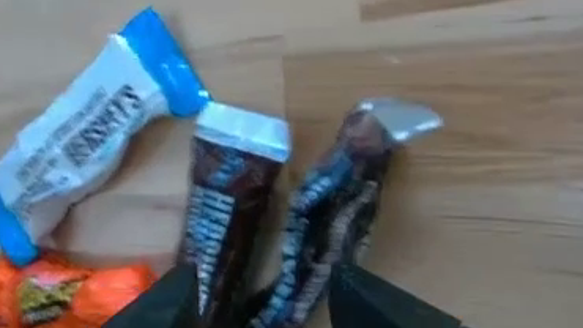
The blue-white bar located at [82, 133] lies at roughly 159 mm from the camera.
From the lens, pixel [248, 237] is about 147 mm away.
The vector from pixel [284, 32] to the blue-white bar located at [82, 133] has a length of 71 mm.
The camera's distance to pixel [423, 202] comes out to 138 mm.
As the crow flies, pixel [423, 202] to pixel [118, 163] is 94 mm.
The estimated depth of pixel [388, 49] from the camera is 141 mm.
Looking through the camera, pixel [120, 290] is about 139 mm away.
In this image, the depth of pixel [118, 163] is roughly 162 mm.
